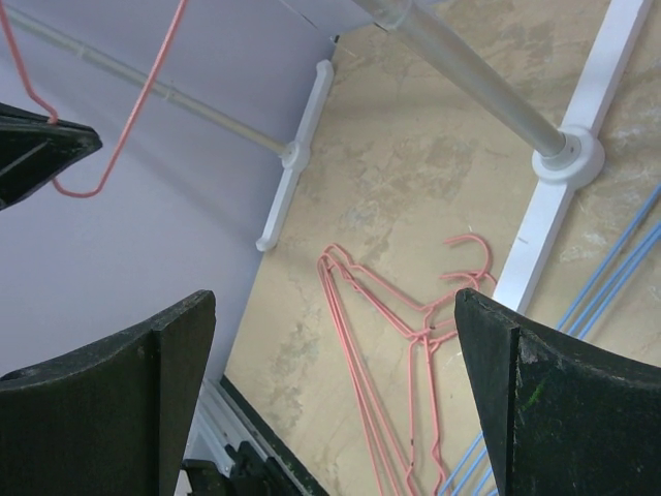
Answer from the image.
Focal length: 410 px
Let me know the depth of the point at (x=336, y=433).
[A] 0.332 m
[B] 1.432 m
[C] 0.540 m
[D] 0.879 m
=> [C]
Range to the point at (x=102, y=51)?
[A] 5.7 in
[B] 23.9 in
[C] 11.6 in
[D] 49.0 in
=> [B]
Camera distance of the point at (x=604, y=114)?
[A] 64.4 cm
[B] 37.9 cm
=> [B]
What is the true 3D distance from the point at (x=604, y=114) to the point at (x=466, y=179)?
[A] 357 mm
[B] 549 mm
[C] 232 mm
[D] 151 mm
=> [D]
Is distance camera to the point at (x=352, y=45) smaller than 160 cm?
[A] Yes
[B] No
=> [A]
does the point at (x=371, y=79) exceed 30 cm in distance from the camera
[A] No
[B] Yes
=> [B]
